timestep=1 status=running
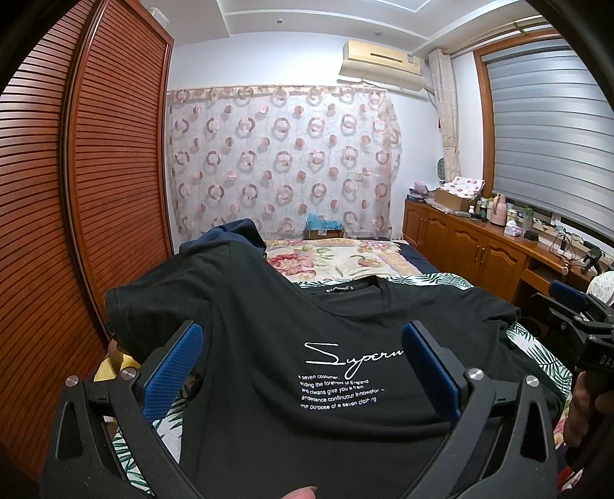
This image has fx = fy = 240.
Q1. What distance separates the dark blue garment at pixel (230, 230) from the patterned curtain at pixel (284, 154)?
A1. 72.3 inches

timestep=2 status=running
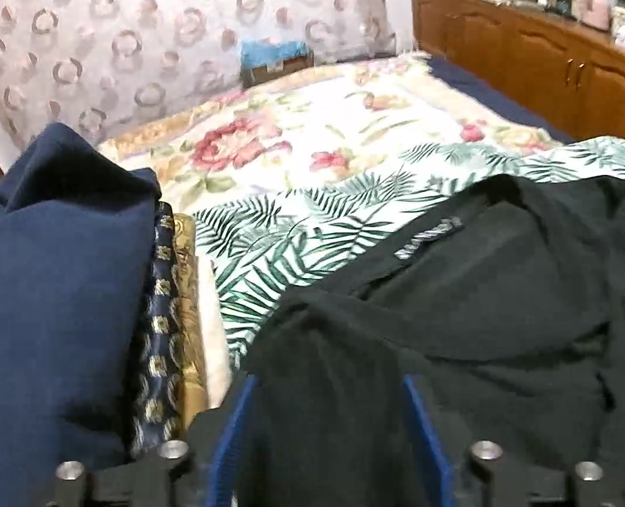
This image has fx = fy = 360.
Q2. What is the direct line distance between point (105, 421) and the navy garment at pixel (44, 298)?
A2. 1.9 inches

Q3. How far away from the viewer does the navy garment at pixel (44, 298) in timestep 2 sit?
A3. 4.0 inches

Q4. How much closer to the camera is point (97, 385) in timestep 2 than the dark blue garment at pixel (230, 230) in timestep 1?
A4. 11.8 inches

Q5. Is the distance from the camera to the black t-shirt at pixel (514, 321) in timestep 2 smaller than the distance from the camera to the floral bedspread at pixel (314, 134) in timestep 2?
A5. Yes

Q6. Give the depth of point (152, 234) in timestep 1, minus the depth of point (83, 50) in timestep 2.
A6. -11.2 inches

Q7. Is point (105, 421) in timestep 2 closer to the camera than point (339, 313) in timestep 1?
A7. Yes

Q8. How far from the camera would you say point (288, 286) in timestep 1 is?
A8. 15.4 inches

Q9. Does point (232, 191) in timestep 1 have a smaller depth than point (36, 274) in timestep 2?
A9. No

